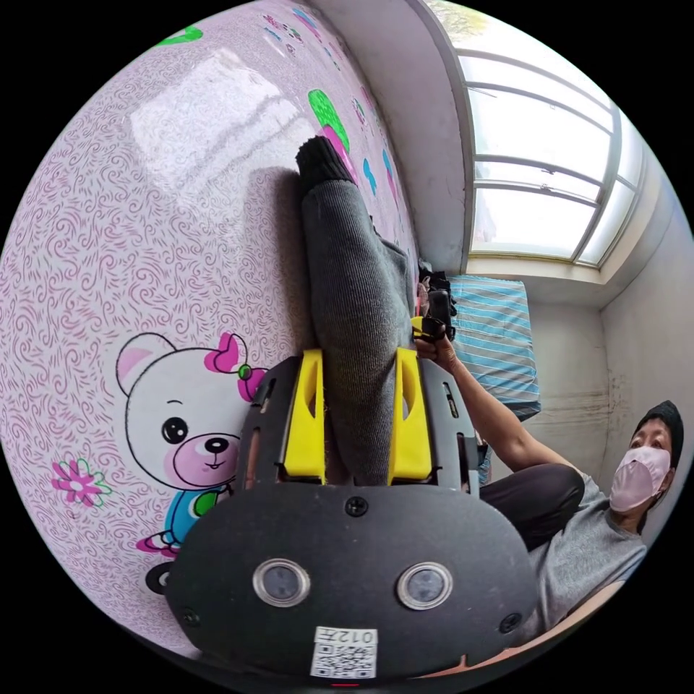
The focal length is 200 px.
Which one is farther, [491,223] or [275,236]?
[491,223]

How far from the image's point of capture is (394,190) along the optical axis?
0.733m

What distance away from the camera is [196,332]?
0.093 meters

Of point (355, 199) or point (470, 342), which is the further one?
point (470, 342)

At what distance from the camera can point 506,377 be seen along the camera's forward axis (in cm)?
145.9

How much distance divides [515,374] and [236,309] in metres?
2.027

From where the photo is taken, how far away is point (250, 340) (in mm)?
130

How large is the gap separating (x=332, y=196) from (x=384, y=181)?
26.28 inches

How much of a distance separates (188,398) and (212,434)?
27 mm

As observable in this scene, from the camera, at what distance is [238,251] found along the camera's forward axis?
0.376 ft

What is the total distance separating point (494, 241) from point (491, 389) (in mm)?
1626

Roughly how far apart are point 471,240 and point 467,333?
91.3 centimetres

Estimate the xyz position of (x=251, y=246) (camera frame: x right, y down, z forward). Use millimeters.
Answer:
(-71, -76, 125)

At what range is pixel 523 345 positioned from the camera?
1473 mm

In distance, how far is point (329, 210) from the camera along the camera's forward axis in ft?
0.466

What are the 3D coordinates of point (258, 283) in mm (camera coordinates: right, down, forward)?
(-67, -50, 134)

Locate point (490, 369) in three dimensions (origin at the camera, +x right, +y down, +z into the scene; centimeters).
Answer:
(122.8, 14.8, 153.2)

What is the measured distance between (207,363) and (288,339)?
7.7cm

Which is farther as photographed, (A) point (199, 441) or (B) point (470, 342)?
(B) point (470, 342)

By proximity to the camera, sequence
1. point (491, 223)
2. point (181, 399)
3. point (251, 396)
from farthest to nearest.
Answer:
point (491, 223)
point (251, 396)
point (181, 399)

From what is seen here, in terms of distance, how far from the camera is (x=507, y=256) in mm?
1815

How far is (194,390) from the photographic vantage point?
0.301 feet

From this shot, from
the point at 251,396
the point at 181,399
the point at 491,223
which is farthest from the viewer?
the point at 491,223
